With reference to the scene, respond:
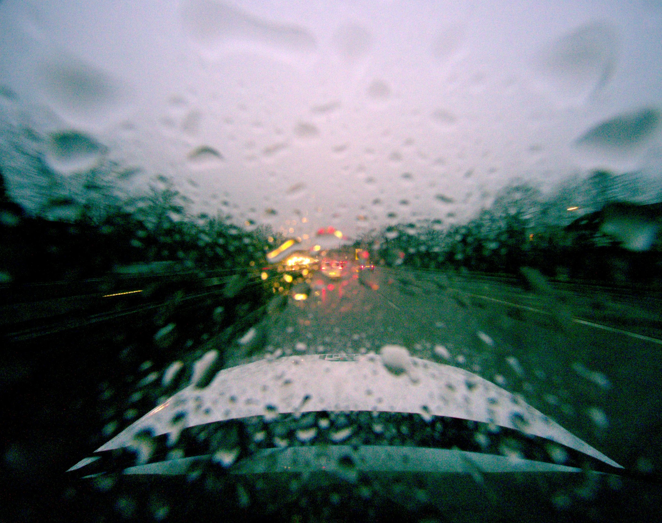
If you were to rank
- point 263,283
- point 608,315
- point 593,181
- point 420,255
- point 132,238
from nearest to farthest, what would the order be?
point 608,315, point 263,283, point 593,181, point 132,238, point 420,255

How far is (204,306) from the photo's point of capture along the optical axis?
241 inches

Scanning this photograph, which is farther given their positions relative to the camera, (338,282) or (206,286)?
(338,282)

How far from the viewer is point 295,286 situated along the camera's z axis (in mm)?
13743

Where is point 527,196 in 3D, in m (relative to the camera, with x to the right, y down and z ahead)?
(21.98, -7.17, 28.40)

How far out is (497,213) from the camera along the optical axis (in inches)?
1183

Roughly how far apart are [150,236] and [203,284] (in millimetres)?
35504

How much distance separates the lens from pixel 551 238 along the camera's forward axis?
23.8 metres

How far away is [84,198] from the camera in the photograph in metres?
23.3

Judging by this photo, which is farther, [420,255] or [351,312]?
[420,255]

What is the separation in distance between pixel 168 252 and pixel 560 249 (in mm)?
44426

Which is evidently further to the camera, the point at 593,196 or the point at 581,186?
the point at 581,186

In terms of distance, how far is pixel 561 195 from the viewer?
76.7 feet

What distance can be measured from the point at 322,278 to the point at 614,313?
14777mm

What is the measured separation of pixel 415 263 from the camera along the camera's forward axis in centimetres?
5333

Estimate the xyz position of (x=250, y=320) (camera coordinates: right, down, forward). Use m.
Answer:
(-2.22, 1.55, 6.48)

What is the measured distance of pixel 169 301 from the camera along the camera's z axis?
17.3 ft

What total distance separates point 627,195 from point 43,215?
49431mm

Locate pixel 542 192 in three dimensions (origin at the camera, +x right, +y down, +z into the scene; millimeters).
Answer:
(24431, -7839, 29309)

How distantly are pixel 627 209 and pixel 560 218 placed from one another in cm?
492

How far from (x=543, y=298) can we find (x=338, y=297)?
12.1 meters

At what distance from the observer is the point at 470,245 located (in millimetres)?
35804

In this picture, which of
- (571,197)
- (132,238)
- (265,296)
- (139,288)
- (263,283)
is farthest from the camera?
(132,238)
